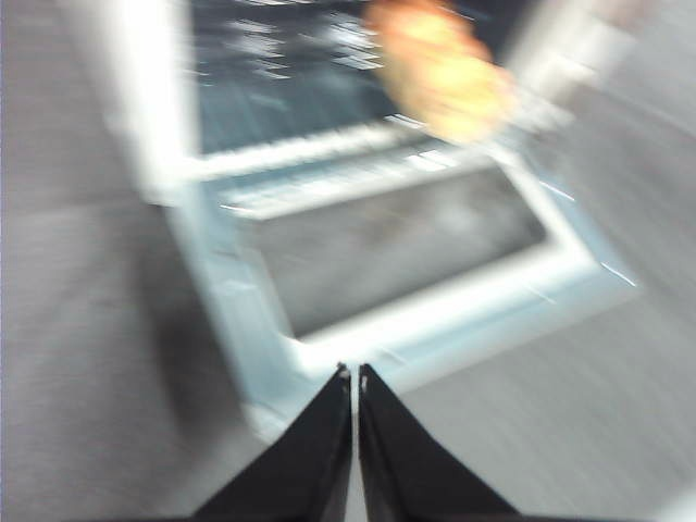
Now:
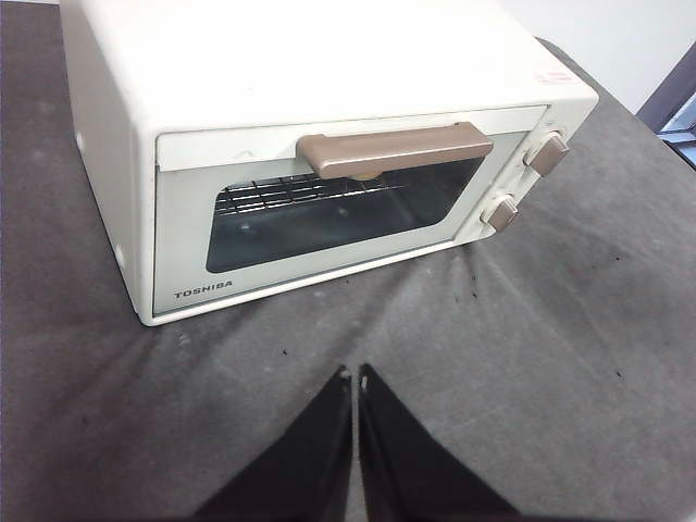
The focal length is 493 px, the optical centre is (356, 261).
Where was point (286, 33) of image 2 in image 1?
out of view
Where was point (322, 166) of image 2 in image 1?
out of view
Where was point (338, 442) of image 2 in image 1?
on the gripper
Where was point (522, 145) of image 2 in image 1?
out of view
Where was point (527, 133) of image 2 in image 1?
out of view
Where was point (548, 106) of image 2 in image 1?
out of view
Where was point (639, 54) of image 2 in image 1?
out of view
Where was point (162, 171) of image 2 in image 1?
out of view
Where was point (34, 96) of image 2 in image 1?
out of view
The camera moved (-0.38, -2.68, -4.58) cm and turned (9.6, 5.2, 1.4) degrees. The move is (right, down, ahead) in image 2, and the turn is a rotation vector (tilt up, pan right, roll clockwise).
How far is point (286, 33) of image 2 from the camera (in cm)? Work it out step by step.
Same point in image 1: out of view, so can't triangulate
Depth by eye ≈ 30.6 cm
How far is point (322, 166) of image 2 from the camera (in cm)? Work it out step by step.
Same point in image 1: out of view, so can't triangulate
Depth by eye ≈ 26.4 cm
